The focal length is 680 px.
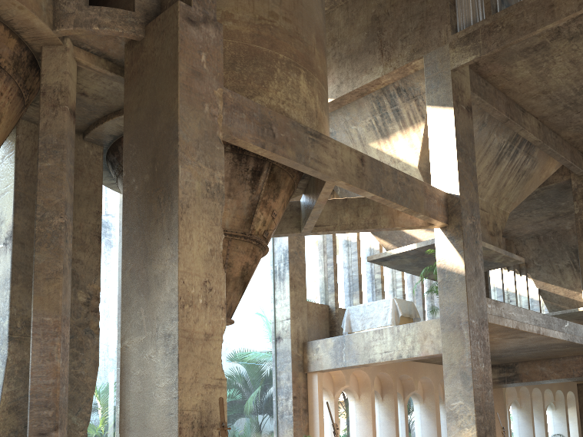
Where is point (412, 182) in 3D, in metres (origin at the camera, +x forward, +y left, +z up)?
(12.34, -2.18, 0.63)

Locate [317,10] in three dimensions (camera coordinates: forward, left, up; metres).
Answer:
(11.84, -0.44, 3.35)

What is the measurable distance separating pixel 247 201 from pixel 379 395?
8.64 meters

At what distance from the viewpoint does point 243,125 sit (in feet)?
31.2

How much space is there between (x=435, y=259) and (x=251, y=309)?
148ft

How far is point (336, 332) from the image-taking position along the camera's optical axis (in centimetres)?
1625

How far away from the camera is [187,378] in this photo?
6685 mm

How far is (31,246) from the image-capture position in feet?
31.8

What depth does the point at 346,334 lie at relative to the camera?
1539cm

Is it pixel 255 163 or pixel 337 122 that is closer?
pixel 255 163

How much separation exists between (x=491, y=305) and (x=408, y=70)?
17.2 ft

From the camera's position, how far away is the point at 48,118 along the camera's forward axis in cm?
821

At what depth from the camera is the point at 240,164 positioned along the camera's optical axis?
34.4ft

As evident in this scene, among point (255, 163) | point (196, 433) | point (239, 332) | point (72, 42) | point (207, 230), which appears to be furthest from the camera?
point (239, 332)

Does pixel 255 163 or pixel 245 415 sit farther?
pixel 245 415

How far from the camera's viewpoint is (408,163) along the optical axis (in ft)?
52.0

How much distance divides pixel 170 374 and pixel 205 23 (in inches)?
159

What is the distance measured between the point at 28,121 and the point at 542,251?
19.1 m

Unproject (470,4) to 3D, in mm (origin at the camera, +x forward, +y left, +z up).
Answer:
(14247, -3568, 4188)

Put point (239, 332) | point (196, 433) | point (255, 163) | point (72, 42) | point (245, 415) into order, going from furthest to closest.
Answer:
point (239, 332)
point (245, 415)
point (255, 163)
point (72, 42)
point (196, 433)

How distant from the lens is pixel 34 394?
715 centimetres

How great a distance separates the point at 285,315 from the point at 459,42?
678 centimetres

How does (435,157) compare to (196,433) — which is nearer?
(196,433)
